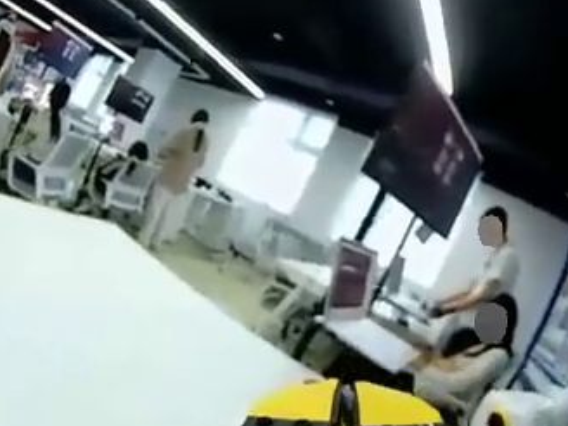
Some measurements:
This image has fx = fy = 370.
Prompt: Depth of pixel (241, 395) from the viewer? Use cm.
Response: 62.5cm

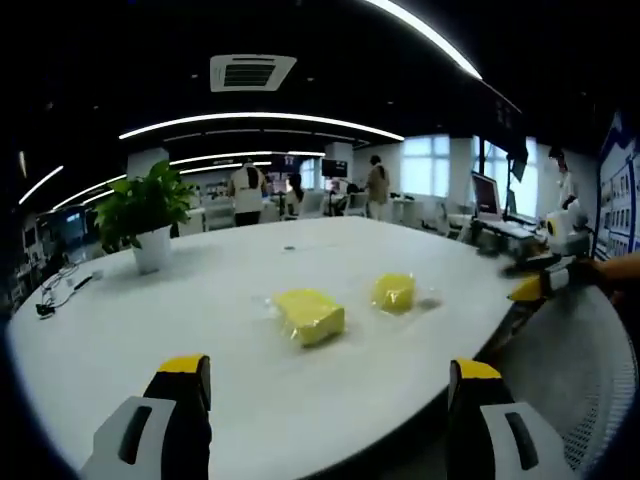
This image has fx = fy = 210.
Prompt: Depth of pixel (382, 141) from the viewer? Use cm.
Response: 549.5cm

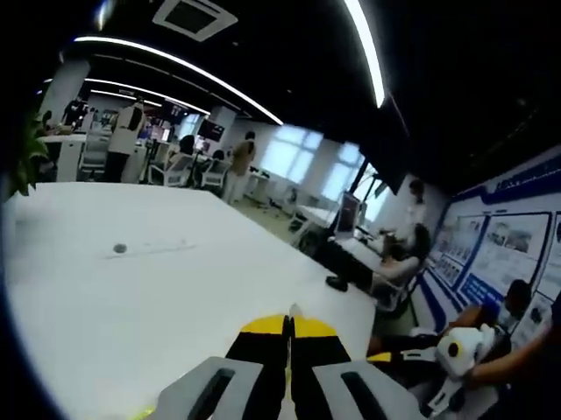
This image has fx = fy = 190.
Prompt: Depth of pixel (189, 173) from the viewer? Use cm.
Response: 305.4cm

